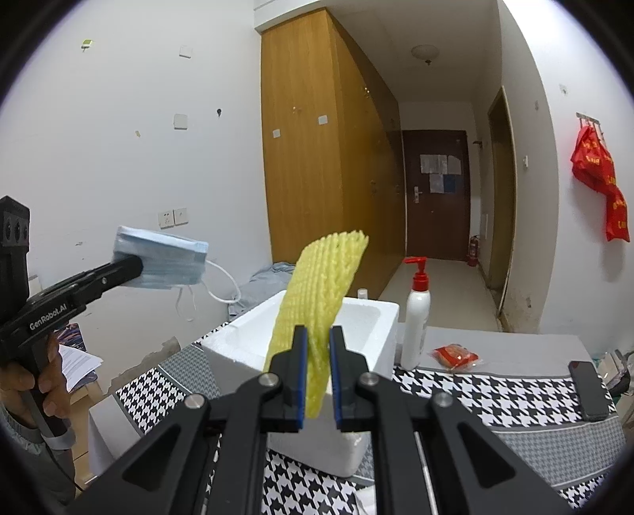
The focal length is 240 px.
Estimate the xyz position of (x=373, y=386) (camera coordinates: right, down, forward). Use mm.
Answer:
(18, 38, 71)

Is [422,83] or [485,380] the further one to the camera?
[422,83]

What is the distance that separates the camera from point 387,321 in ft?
0.832

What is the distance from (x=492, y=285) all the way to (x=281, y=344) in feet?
9.581

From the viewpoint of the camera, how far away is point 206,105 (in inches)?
41.30

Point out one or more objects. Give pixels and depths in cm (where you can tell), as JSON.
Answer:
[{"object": "foam box", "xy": [377, 317]}, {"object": "face masks", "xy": [167, 260], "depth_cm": 17.2}]

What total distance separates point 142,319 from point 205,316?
39.7 centimetres

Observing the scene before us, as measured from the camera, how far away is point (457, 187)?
3.011m

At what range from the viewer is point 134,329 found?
87.4 cm

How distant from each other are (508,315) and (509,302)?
0.367 ft

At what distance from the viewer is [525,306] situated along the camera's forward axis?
3.745 feet

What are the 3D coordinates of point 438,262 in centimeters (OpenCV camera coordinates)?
(180.6, -10.4, 331.7)

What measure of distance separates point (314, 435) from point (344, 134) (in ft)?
5.024

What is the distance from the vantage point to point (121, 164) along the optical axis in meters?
0.730

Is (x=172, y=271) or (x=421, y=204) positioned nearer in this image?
(x=172, y=271)

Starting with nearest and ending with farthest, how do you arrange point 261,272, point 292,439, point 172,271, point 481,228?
point 172,271
point 292,439
point 261,272
point 481,228

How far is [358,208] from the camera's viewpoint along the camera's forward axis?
1.631m

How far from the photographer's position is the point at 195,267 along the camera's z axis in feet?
0.627
